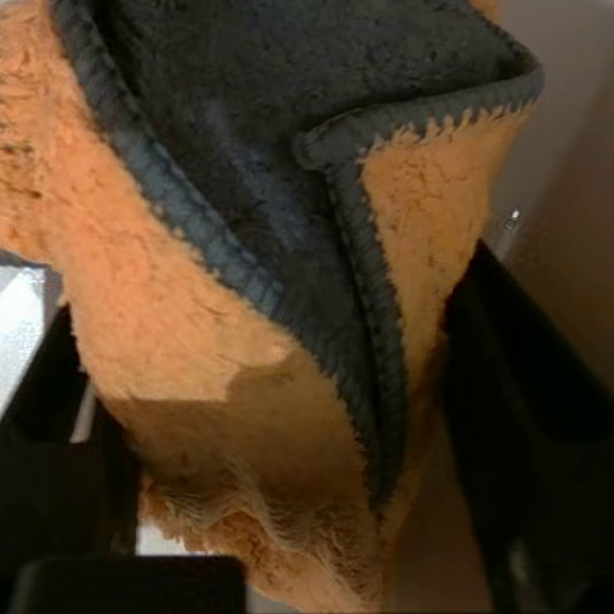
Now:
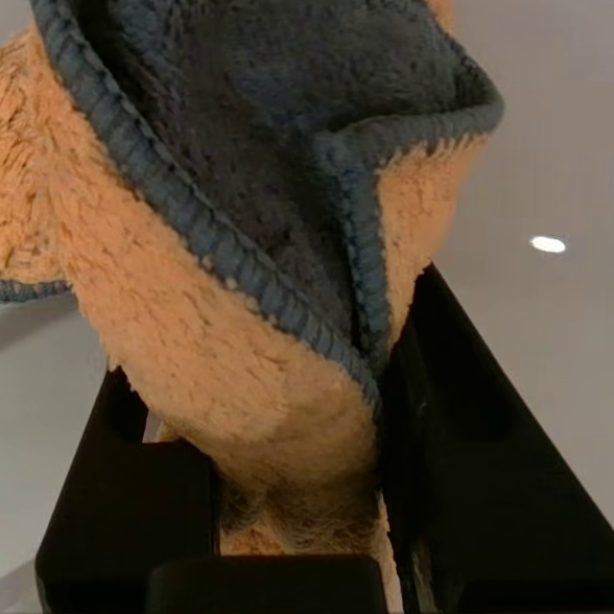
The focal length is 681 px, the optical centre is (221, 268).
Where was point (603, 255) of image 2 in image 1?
out of view
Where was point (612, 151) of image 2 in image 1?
out of view
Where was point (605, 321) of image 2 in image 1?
out of view
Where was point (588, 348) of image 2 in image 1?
out of view
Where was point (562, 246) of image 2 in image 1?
out of view
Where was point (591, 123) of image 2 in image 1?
out of view
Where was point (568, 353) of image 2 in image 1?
out of view
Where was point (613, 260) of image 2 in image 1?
out of view
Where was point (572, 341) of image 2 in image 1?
out of view
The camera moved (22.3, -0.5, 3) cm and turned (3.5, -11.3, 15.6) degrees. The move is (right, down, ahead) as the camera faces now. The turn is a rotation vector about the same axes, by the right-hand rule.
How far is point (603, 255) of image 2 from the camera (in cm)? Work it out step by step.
Match in image 1: out of view, so can't triangulate
Estimated depth ≈ 13.3 cm
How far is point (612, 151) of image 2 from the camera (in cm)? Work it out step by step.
Match in image 1: out of view, so can't triangulate
Estimated depth ≈ 13.0 cm
